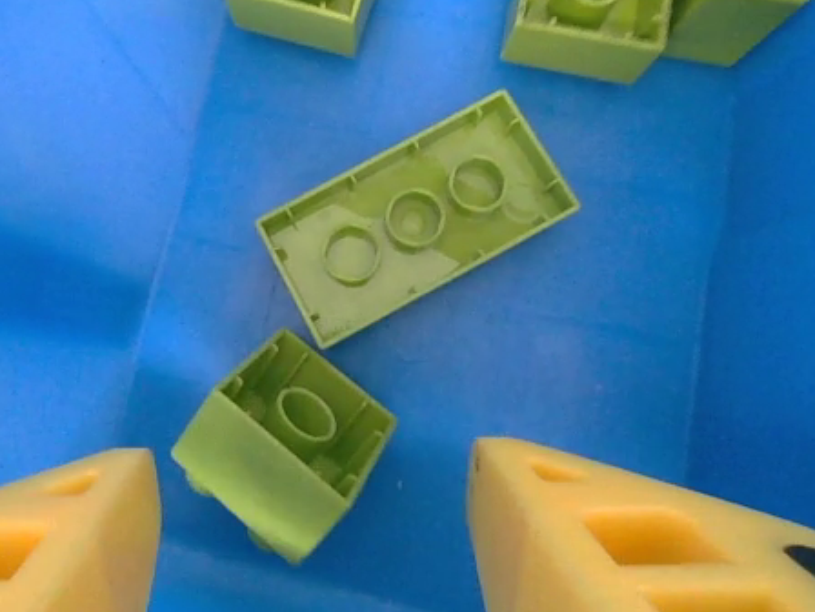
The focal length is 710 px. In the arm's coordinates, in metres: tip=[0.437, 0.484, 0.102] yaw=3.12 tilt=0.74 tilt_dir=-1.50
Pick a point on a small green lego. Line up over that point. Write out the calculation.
Small green lego: at (284, 443)
Going straight down, the gripper lands at: (329, 459)
Error right in the image ≈ -0.009 m
Error up in the image ≈ 0.003 m
Image right, in the arm's axes = (cos(yaw), sin(yaw)) = (cos(3.12), sin(3.12)) = (-1.000, 0.022)
Image up, in the arm's axes = (-sin(yaw), cos(yaw)) = (-0.022, -1.000)
Move = error right * image right + error up * image up = -0.009 * (-1.000, 0.022) + 0.003 * (-0.022, -1.000) = (0.009, -0.003) m
New position = tip + move = (0.437, 0.484) + (0.009, -0.003) = (0.446, 0.481) m
Length of the move = sqrt(0.009^2 + (-0.003)^2) = 0.009 m
Lined up before the move (within 0.02 m)? 0.009 < 0.02, so yes
